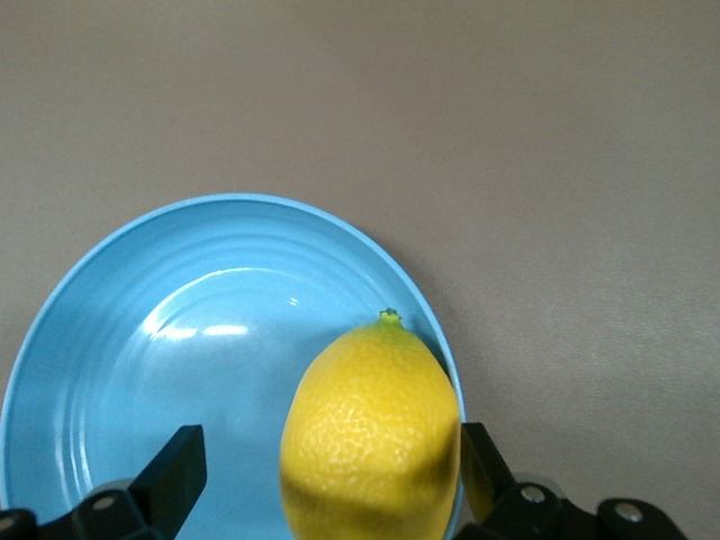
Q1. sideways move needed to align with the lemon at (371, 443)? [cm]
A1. Right: 1.3 centimetres.

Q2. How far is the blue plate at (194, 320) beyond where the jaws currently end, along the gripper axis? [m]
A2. 0.039 metres.

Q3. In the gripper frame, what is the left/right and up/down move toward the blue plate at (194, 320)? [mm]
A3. Left: 66 millimetres, then up: 34 millimetres.

